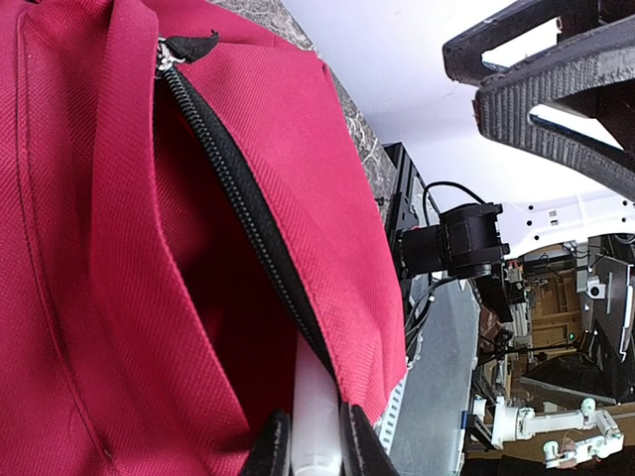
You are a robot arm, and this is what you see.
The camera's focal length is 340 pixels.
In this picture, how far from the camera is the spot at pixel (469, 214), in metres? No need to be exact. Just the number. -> 0.36
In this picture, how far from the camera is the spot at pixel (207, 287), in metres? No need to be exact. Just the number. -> 0.12
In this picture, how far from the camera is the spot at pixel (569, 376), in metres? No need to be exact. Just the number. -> 1.92
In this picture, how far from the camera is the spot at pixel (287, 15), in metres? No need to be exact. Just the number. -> 0.37
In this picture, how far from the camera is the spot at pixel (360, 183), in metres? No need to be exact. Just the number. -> 0.20
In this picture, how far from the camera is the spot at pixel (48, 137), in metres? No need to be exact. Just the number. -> 0.07
